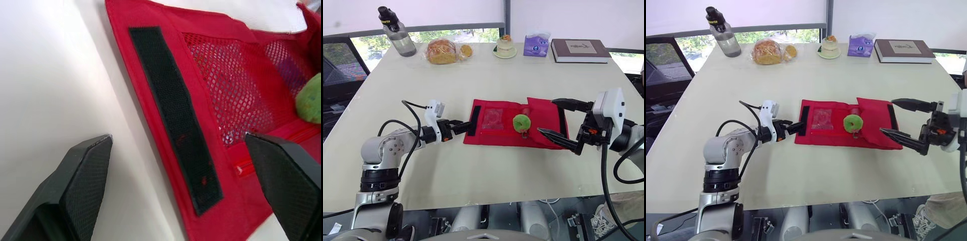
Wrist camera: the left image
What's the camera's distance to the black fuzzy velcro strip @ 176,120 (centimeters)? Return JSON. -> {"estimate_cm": 11.0}
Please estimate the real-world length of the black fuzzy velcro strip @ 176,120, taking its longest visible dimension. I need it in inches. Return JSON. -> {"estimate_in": 4.3}
